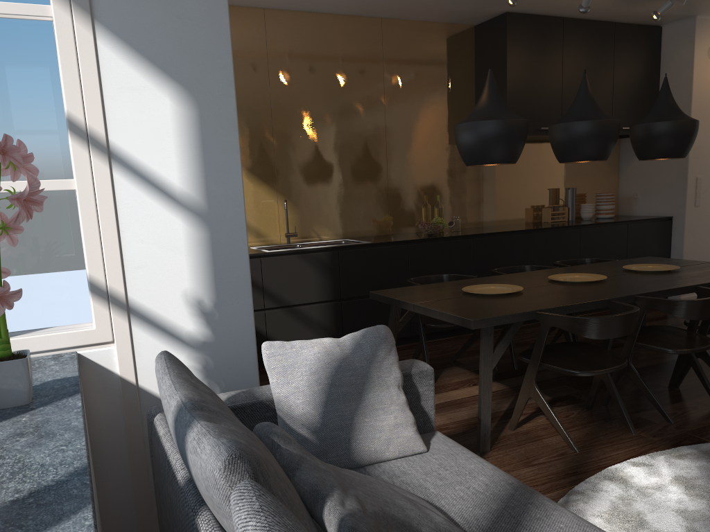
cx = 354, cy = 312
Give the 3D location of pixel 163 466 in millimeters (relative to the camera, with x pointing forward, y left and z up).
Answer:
(1642, 513, -414)

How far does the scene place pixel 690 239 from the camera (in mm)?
6300

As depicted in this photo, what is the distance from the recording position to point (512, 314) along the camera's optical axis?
9.81 feet

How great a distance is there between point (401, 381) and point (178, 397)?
88 centimetres

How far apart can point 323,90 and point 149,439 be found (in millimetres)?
4070

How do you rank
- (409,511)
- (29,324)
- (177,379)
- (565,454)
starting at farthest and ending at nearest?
(29,324) > (565,454) > (177,379) > (409,511)

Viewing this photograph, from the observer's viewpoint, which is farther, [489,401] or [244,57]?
[244,57]

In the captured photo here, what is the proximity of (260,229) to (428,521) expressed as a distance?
13.4 feet

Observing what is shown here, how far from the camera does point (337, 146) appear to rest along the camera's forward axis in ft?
17.7

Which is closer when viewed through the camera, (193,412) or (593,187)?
(193,412)

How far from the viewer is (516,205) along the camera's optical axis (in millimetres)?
6334

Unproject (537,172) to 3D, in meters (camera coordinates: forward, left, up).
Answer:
(6.38, -1.90, 1.46)

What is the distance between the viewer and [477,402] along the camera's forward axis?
3.75m

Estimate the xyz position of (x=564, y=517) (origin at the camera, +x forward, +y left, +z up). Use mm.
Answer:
(1634, -557, -549)

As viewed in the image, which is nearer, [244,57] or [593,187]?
[244,57]

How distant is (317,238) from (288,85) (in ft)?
4.28

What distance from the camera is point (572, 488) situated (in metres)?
2.65

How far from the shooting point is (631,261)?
4.64m

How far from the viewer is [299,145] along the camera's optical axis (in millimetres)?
5254

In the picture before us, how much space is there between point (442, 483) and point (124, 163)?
4.83 feet

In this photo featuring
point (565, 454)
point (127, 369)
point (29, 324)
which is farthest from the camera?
point (29, 324)

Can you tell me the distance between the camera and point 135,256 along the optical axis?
2.14m

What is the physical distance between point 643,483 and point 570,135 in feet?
6.63
